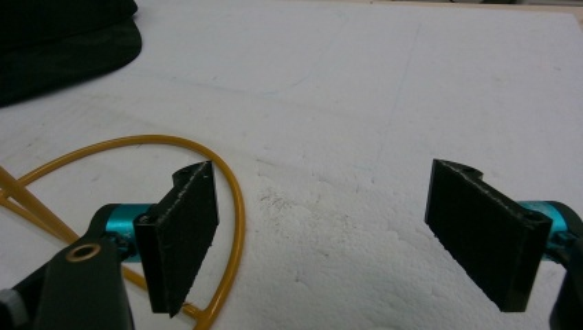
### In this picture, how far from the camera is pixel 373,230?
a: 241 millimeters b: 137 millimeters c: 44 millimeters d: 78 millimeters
b

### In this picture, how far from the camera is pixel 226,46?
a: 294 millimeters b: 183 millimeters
a

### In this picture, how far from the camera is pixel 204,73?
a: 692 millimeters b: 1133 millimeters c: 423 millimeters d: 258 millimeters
d

